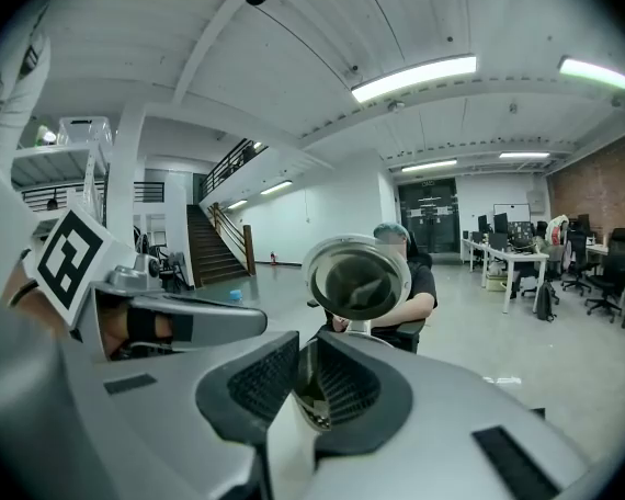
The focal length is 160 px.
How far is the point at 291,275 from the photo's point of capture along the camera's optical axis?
3.967 m

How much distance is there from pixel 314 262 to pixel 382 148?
12.789 feet

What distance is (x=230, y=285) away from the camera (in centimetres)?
326.2

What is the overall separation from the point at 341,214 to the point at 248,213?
3.707 meters

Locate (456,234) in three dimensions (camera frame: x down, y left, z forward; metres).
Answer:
(-0.471, -4.084, 3.861)

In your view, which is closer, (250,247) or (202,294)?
(202,294)

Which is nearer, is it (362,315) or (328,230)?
(362,315)

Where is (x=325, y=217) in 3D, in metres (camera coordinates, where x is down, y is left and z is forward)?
(-0.789, -0.306, 4.003)

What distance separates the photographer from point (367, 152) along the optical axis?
3189mm

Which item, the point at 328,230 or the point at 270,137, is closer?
the point at 270,137

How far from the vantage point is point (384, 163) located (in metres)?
3.676

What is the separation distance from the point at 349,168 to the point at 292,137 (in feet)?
4.968

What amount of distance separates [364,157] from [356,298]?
3.824 m

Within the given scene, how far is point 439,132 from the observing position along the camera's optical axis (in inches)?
88.37

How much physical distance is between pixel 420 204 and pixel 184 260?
618.5cm

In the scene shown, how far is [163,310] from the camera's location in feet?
0.279

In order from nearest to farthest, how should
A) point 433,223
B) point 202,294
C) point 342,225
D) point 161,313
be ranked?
1. point 161,313
2. point 202,294
3. point 342,225
4. point 433,223

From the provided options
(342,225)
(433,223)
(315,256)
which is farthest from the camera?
(433,223)

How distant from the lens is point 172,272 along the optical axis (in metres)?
2.739

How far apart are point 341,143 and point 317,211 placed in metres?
1.701

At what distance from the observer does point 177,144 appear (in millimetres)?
4692

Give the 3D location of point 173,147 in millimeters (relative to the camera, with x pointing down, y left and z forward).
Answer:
(-4009, 5343, 4729)

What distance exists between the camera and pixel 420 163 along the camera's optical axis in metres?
3.284
